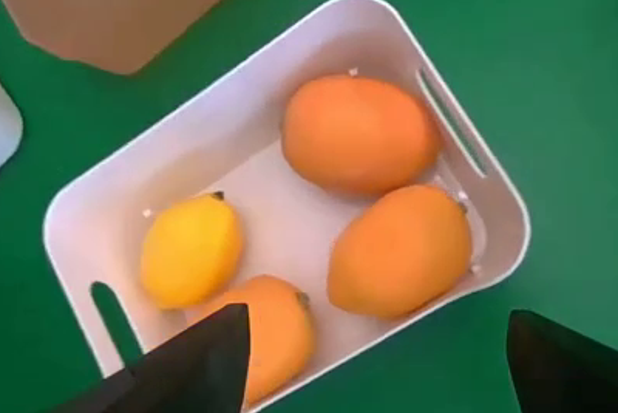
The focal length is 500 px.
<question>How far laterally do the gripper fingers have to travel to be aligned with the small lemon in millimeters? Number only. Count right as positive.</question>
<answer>-88</answer>
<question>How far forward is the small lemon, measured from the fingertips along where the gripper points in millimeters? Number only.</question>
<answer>145</answer>
